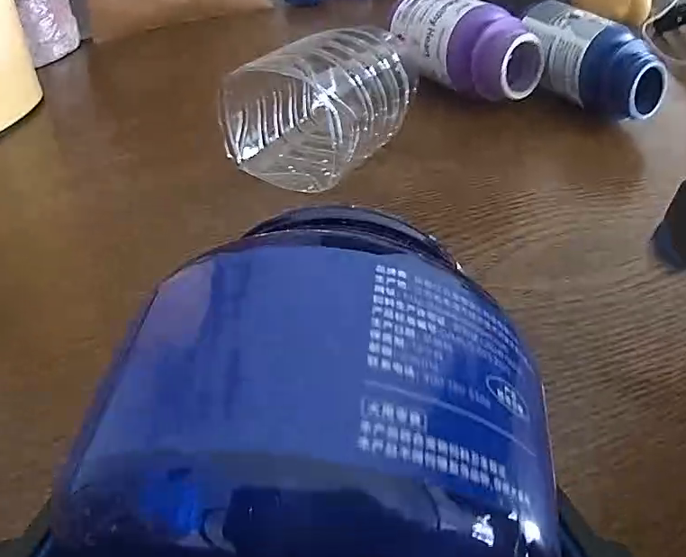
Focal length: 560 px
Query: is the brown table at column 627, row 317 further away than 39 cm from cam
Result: no
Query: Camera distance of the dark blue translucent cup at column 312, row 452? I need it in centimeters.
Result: That's 6.7 cm.
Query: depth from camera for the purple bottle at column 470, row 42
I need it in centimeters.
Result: Around 29.5 cm.
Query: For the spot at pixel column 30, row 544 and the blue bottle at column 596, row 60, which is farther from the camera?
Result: That's the blue bottle at column 596, row 60.
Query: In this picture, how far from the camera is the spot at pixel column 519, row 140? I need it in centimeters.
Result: Somewhere near 29.4 cm.
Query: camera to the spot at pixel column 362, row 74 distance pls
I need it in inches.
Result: 9.5 in, roughly.
